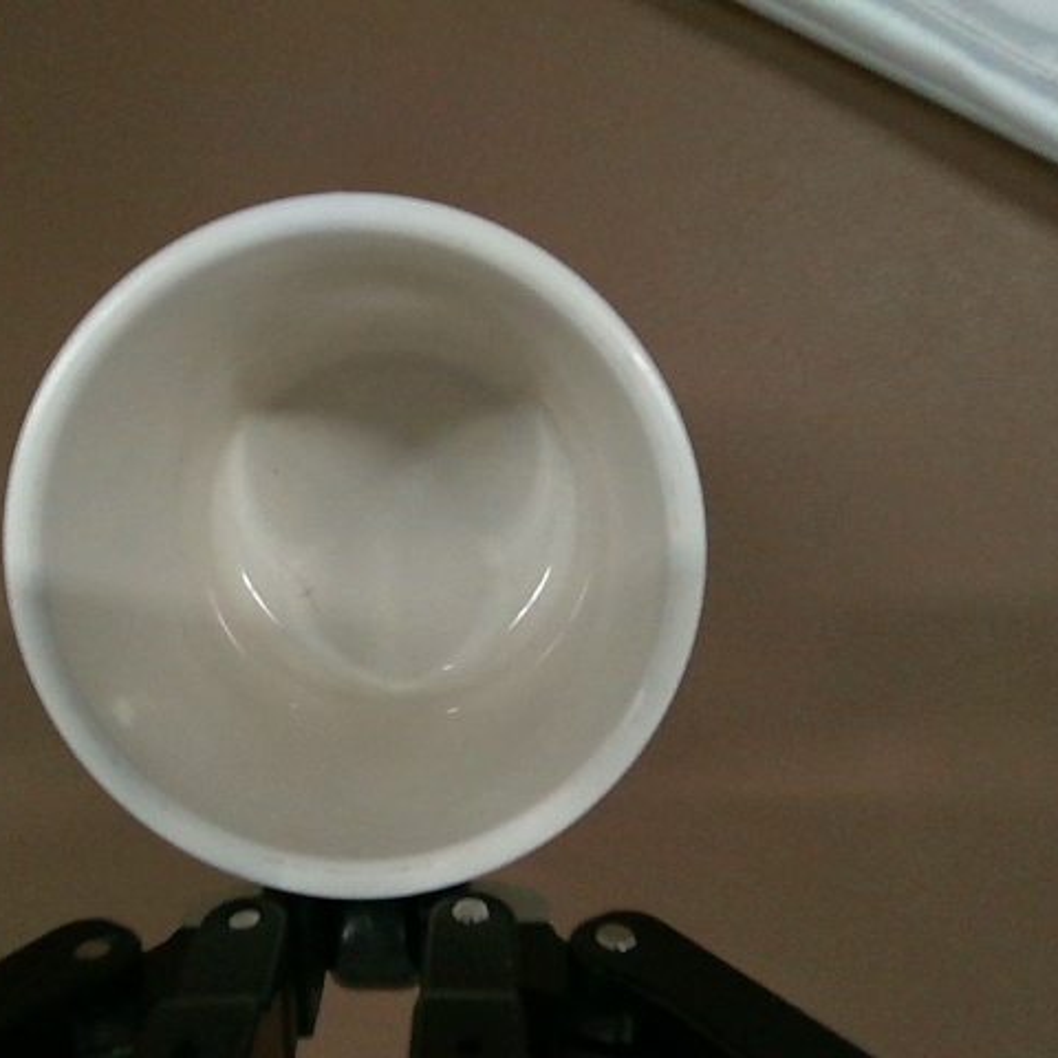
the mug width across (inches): 4.0
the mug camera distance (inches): 7.2
